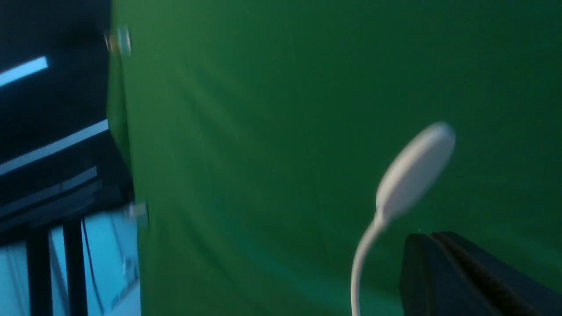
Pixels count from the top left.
As the crow flies, the surface at x=470, y=259 to the surface at x=468, y=258 is 0.1 cm.
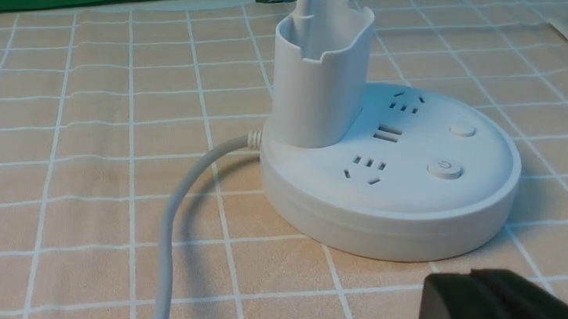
As the crow flies, the surface at x=507, y=246 to the surface at x=509, y=159 is 4.6 cm.
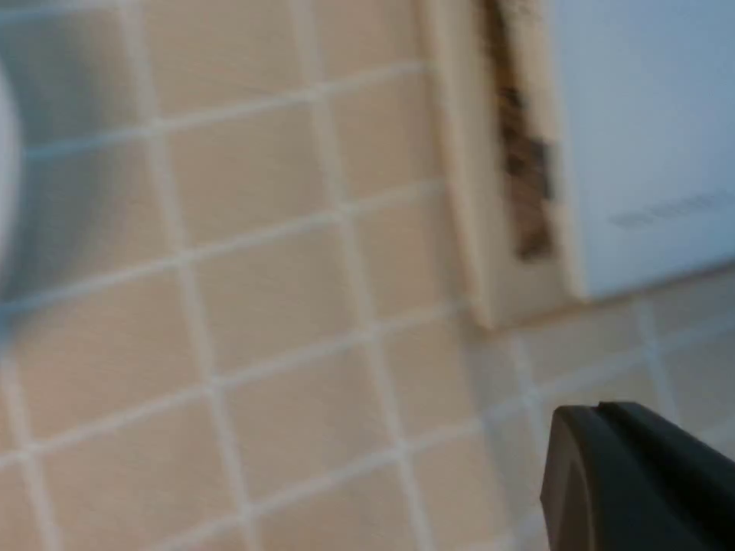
As the crow flies, the surface at x=227, y=498 to the surface at x=718, y=333 is 18.4 cm.
